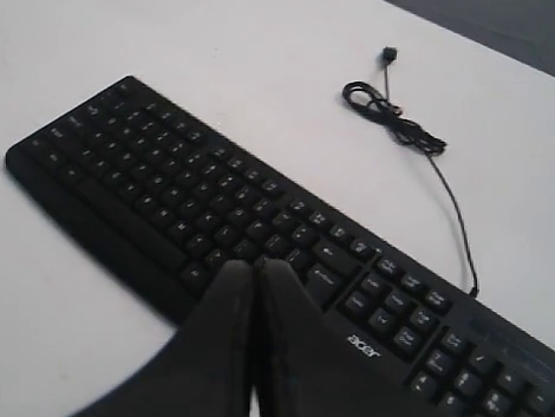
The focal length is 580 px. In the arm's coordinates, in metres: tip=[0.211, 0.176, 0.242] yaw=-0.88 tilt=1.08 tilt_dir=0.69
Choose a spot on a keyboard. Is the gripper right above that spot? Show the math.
Keyboard: at (164, 200)
Spot straight below the gripper: below the picture
Error right in the picture ≈ -0.058 m
Error up in the picture ≈ 0.227 m
Picture right, in the arm's axes = (cos(yaw), sin(yaw)) = (cos(-0.88), sin(-0.88)) = (0.637, -0.771)
Picture up, in the arm's axes = (-sin(yaw), cos(yaw)) = (0.771, 0.637)
Move = error right × picture right + error up × picture up = -0.058 × (0.637, -0.771) + 0.227 × (0.771, 0.637) = (0.138, 0.189) m
Goal = tip + move = (0.211, 0.176) + (0.138, 0.189) = (0.349, 0.365) m
Length of the move = √(0.138² + 0.189²) = 0.234 m
Lined up (within 0.02 m)? 0.234 ≥ 0.02, so no
